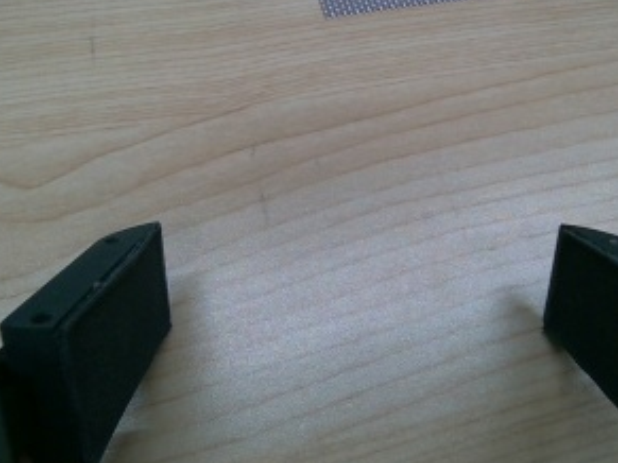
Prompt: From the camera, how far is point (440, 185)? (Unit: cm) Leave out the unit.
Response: 11.6

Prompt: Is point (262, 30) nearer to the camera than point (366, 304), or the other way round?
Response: point (366, 304)

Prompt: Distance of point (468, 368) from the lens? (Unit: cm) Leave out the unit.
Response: 9.6

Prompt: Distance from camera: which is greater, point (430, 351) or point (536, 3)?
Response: point (536, 3)

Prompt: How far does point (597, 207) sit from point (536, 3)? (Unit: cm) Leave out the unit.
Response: 7.7

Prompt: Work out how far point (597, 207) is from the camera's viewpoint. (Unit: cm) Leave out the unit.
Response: 11.3

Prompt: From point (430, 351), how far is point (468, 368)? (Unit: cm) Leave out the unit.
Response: 0.8

